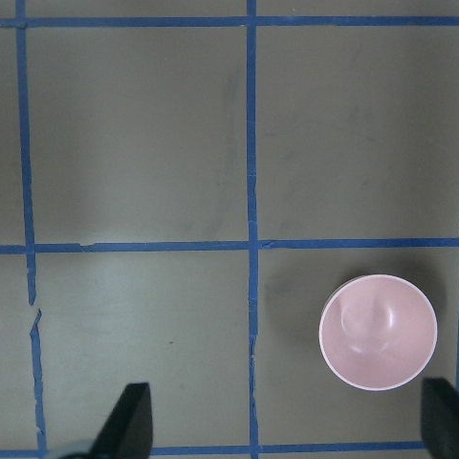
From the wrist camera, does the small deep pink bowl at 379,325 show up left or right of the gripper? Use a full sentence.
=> For alignment with the small deep pink bowl at 379,325, the direction of travel is right.
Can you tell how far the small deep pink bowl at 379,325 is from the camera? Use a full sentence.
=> Along the camera's viewing axis, the small deep pink bowl at 379,325 is 0.50 m out.
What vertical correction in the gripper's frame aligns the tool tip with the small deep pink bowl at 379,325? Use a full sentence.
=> The up/down move of the end effector in its own frame that lines it up with the small deep pink bowl at 379,325 is 0.08 m down.
